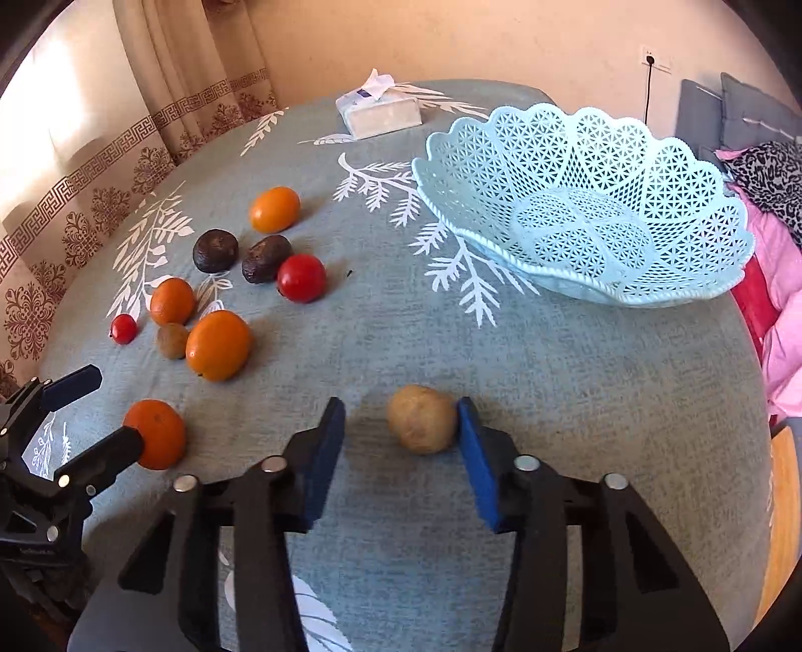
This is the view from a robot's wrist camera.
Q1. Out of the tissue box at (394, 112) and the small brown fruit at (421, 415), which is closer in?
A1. The small brown fruit sits closer.

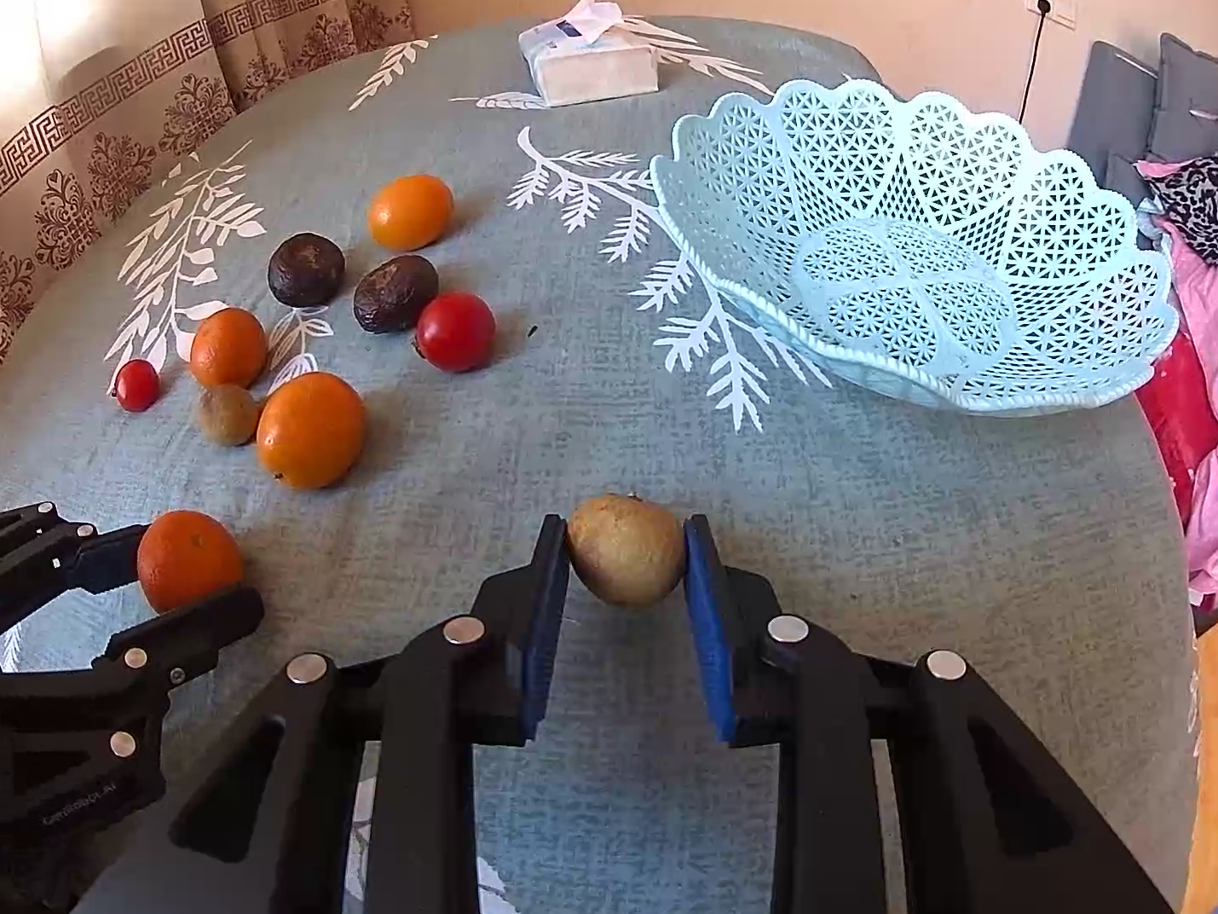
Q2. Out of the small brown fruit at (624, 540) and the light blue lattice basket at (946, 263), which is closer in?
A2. The small brown fruit sits closer.

